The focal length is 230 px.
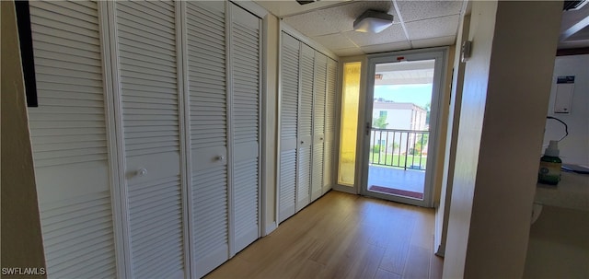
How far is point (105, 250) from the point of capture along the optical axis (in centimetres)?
117

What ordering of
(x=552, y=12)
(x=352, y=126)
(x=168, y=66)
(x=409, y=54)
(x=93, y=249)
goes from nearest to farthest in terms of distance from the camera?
1. (x=552, y=12)
2. (x=93, y=249)
3. (x=168, y=66)
4. (x=409, y=54)
5. (x=352, y=126)

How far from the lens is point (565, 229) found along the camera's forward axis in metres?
0.78

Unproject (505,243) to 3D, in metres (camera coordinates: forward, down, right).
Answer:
(0.67, 0.31, 0.62)

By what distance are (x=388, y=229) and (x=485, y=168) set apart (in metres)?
2.02

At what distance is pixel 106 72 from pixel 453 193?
196 centimetres

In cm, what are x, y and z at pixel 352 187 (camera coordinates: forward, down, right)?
(353, 74, 89)

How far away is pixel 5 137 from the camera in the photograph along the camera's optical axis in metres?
0.45

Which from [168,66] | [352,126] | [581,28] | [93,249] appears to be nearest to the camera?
[581,28]

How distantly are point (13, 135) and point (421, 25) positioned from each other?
2.70m

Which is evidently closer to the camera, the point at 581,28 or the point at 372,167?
the point at 581,28

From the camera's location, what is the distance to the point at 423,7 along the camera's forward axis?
71.9 inches

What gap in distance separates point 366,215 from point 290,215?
936mm

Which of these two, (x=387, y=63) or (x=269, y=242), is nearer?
(x=269, y=242)

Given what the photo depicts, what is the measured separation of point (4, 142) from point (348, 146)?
3447mm

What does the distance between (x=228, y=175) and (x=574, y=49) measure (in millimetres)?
2082

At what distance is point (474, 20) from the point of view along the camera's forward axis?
3.77 ft

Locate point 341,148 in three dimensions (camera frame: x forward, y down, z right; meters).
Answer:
(3.62, 0.15, 0.75)

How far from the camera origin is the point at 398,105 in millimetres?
4590

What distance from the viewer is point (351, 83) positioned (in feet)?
11.4

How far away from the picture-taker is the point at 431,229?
2.46 m

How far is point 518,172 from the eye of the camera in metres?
0.63
